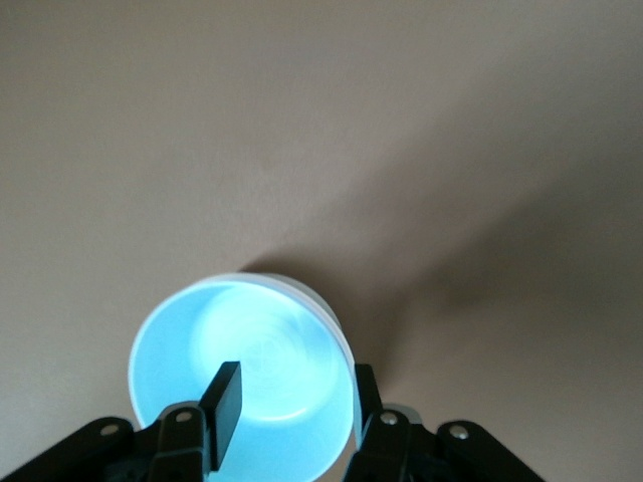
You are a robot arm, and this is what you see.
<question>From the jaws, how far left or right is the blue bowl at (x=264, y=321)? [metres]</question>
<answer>Estimate: 0.023 m left.</answer>
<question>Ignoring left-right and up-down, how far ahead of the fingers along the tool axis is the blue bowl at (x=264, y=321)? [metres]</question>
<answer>Still 0.066 m.</answer>
